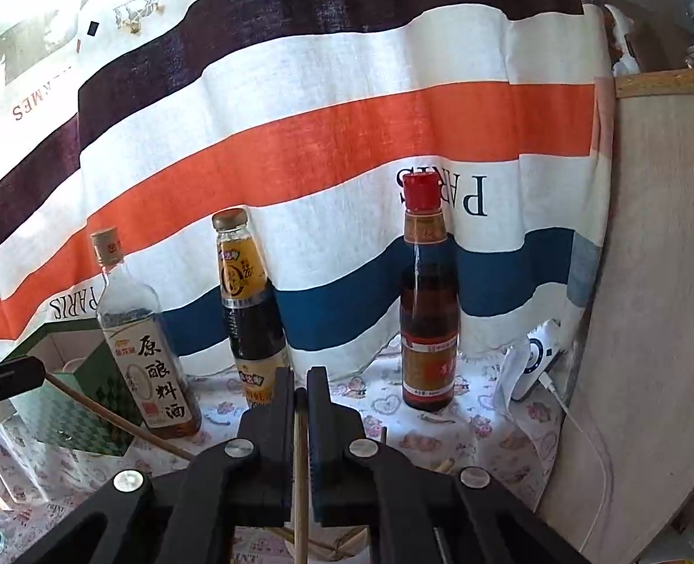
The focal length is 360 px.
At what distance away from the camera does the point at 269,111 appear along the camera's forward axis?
0.245 meters

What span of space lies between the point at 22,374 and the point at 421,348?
0.337 metres

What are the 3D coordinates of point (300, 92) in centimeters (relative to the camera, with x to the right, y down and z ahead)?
(-3.1, -14.5, 24.5)

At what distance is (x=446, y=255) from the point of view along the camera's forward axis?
33.2 centimetres

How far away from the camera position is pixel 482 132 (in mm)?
249

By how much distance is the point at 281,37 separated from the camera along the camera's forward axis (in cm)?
22.3

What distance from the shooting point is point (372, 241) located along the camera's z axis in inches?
12.90

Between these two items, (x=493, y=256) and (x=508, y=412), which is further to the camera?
(x=508, y=412)

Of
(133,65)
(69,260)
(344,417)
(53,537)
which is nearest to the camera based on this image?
(53,537)

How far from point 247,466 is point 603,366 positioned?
0.343 m

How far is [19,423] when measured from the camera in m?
0.357

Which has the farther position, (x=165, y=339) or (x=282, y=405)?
(x=165, y=339)

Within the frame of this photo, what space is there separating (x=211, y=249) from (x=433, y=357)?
25.5cm

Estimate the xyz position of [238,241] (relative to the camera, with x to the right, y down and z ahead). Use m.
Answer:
(-0.098, -0.037, 0.313)

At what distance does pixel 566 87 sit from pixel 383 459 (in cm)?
31.4

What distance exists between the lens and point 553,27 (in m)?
0.210

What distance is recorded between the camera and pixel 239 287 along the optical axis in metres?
0.321
